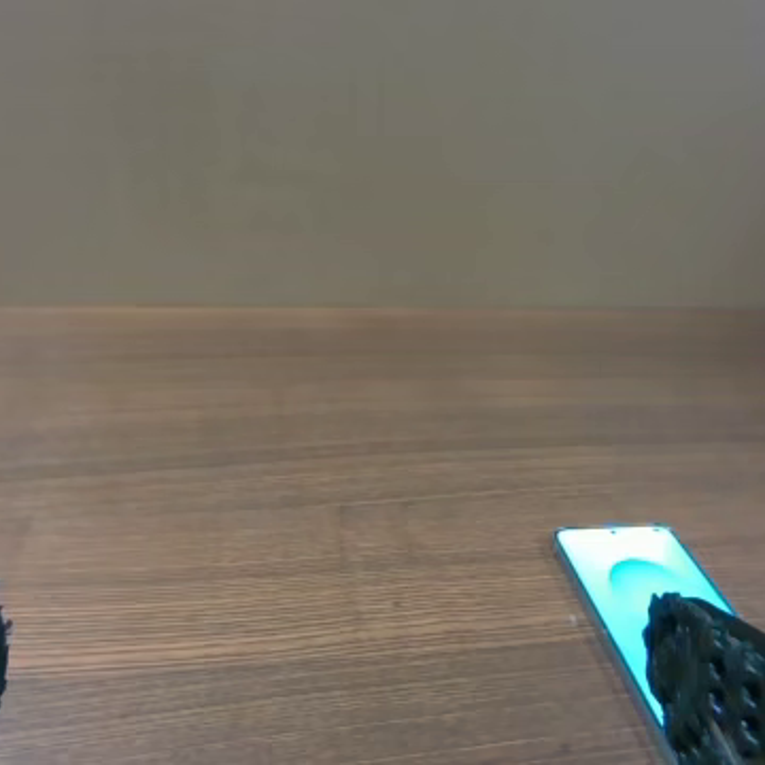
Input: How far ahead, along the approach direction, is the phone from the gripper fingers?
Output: approximately 0.210 meters
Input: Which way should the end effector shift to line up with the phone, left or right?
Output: right
